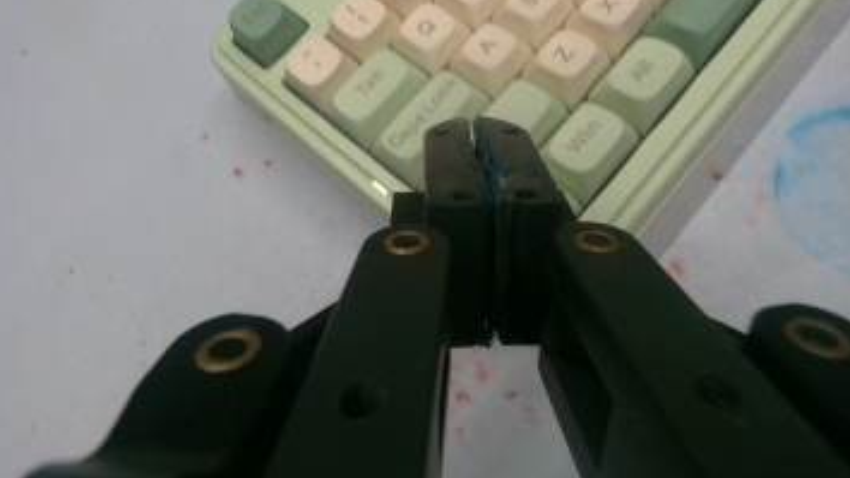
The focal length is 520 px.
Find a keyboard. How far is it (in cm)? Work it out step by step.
Pixel: (560, 18)
Edges: (219, 69), (771, 69)
Span in the image = 771 − 219 = 552 px
True span ≈ 16.4 cm
Depth = focal length × true span ÷ span in the image = 520 × 16.4 ÷ 552 = 15.4 cm
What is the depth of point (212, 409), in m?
0.052
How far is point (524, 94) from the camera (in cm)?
13.5
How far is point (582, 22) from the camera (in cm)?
14.0
